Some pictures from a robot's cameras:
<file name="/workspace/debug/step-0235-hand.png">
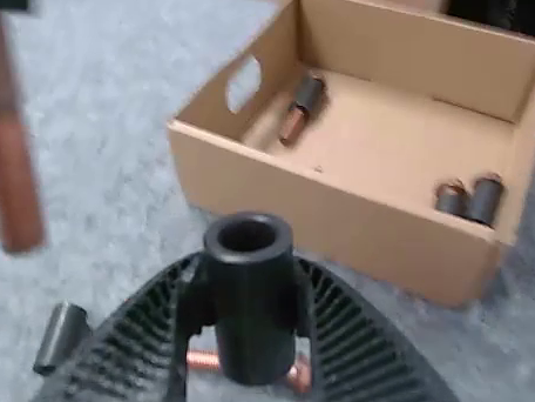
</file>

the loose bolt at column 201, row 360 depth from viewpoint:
0.271 m
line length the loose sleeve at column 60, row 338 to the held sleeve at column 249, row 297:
0.193 m
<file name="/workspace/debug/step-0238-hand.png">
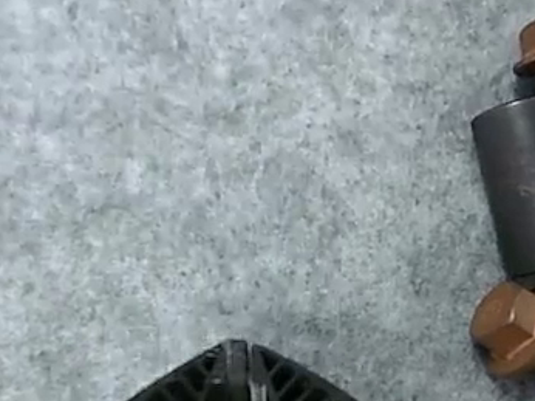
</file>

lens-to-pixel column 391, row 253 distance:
0.138 m
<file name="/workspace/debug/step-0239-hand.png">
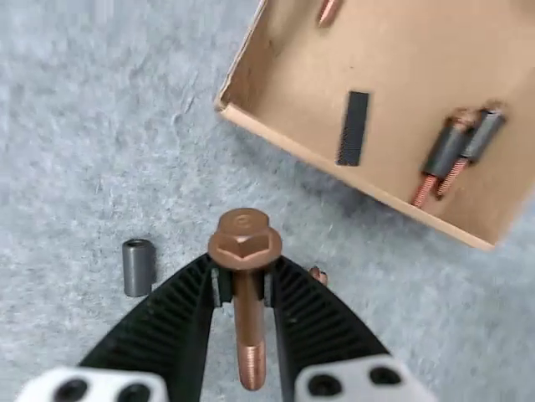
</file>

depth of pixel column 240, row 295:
0.125 m
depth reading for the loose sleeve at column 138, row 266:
0.236 m
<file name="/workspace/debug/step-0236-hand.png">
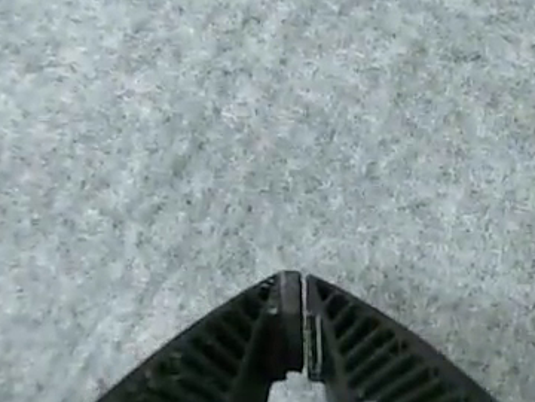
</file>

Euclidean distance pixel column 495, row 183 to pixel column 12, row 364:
0.116 m
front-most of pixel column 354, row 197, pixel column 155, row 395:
Pixel column 155, row 395
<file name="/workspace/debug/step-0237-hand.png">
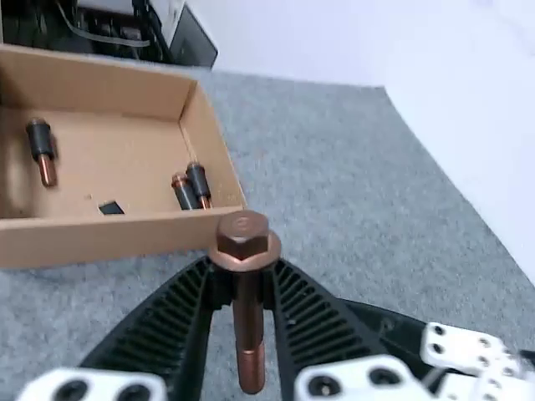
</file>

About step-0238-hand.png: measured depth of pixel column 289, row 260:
0.135 m
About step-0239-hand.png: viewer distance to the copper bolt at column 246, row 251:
0.114 m
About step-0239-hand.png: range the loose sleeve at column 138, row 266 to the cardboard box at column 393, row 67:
0.204 m
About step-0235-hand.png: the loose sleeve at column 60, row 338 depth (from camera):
0.275 m
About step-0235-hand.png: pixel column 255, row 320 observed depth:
0.121 m
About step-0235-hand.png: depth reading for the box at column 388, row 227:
0.275 m
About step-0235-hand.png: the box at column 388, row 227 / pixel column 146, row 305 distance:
0.189 m
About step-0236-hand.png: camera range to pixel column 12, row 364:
0.150 m
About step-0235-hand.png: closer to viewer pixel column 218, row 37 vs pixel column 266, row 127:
Pixel column 266, row 127
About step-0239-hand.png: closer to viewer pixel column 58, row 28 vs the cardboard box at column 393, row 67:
Pixel column 58, row 28
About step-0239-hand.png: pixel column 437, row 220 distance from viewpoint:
0.189 m
